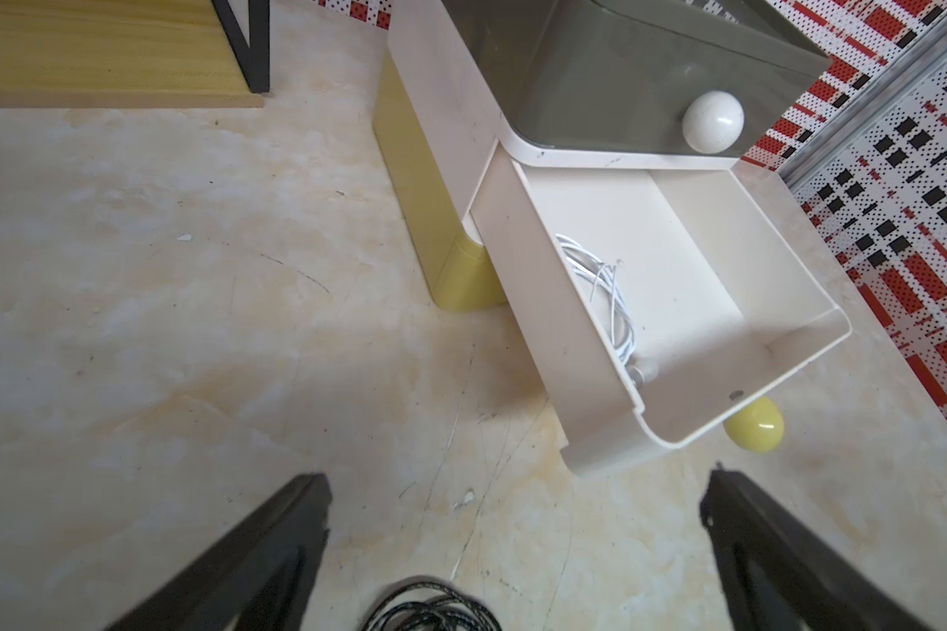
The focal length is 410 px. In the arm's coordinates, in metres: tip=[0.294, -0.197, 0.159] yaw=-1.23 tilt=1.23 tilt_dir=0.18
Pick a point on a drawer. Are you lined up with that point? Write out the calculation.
Drawer: at (735, 316)
Where the gripper would land if lowered straight down: (388, 575)
Gap right in the image: about 0.209 m
Gap up in the image: about 0.148 m
Image right, in the arm's axes = (cos(yaw), sin(yaw)) = (cos(-1.23), sin(-1.23)) = (0.334, -0.942)
Image up, in the arm's axes = (-sin(yaw), cos(yaw)) = (0.942, 0.334)
Move = gap right * image right + gap up * image up = 0.209 * (0.334, -0.942) + 0.148 * (0.942, 0.334) = (0.209, -0.147) m
Target = tip + move = (0.294, -0.197) + (0.209, -0.147) = (0.503, -0.344) m
Distance to move = sqrt(0.209^2 + (-0.147)^2) = 0.256 m
Lined up (within 0.02 m)? 0.256 >= 0.02, so no
